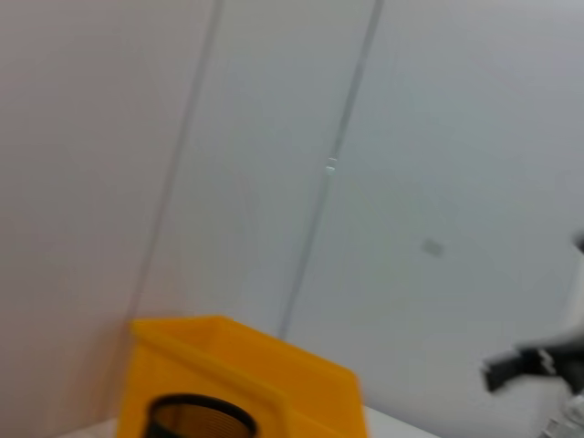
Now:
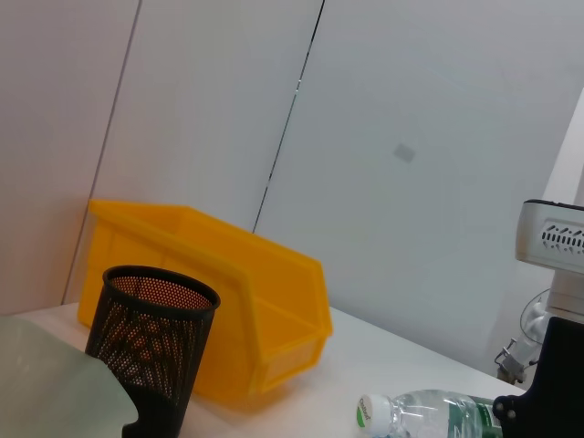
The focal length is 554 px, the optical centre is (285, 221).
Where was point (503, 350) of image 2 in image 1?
[542, 433]
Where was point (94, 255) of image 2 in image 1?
[133, 375]
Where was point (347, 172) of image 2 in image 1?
[373, 266]
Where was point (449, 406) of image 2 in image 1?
out of view
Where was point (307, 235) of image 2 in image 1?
[336, 331]
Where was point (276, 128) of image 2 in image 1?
[301, 226]
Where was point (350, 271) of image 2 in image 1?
[382, 367]
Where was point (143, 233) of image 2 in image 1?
[182, 353]
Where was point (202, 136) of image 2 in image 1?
[232, 243]
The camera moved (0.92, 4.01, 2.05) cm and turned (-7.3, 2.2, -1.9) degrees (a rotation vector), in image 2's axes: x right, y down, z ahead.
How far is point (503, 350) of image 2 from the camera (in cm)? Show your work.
Same point in image 1: (542, 433)
Lens distortion: small
Without the rotation = (542, 433) rotated by (7.3, -2.2, 1.9) degrees = (501, 360)
Disparity in y = 360 - 350 = 10 px
Pixels from centre = 360 - 221 = 139 px
Depth = (focal length × move down - pixels from centre × move ahead) / disparity = (554 × 4.01 - 139 × 2.05) / 10 = (2221.54 - 284.95) / 10 = 1936.59 / 10 = 193.7 cm
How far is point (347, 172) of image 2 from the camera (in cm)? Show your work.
Same point in image 1: (373, 266)
Lens distortion: small
Without the rotation = (373, 266) rotated by (7.3, -2.2, 1.9) degrees = (351, 198)
Disparity in y = 198 - 172 = 26 px
Pixels from centre = 198 - 221 = -23 px
Depth = (focal length × move down - pixels from centre × move ahead) / disparity = (554 × 4.01 - (-23) × 2.05) / 26 = (2221.54 - (-47.15)) / 26 = 2268.69 / 26 = 87.3 cm
